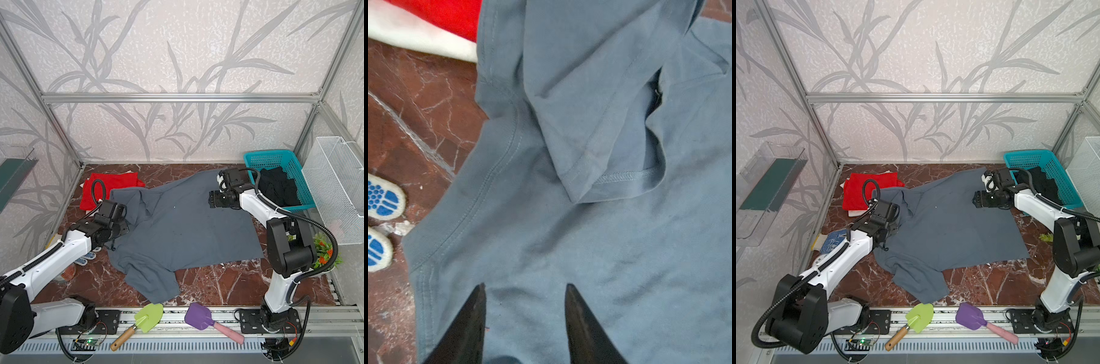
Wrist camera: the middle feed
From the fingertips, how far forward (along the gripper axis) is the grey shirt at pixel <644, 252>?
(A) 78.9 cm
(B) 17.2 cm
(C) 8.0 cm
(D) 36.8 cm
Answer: (C) 8.0 cm
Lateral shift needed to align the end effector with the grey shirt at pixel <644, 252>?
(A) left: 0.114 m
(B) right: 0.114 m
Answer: (B) right: 0.114 m
